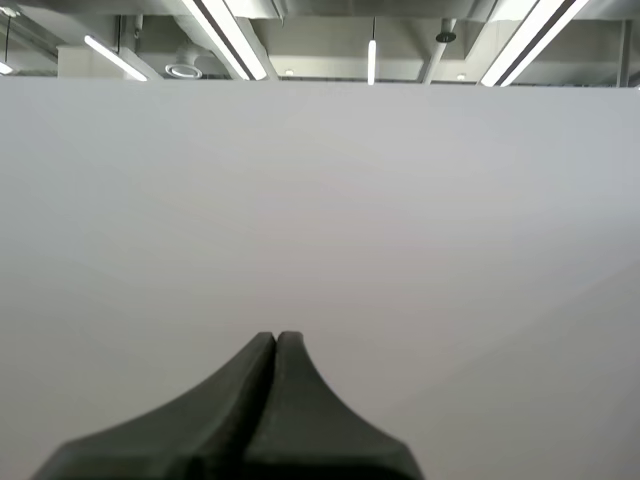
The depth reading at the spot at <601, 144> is 51.3 cm.
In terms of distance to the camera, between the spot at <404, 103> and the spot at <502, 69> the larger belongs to the spot at <502, 69>.
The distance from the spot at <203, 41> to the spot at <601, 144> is 330.3 cm.
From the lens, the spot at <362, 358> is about 55.2 cm away.
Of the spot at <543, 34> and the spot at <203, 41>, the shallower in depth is the spot at <543, 34>.
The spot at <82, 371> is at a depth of 61.1 cm.
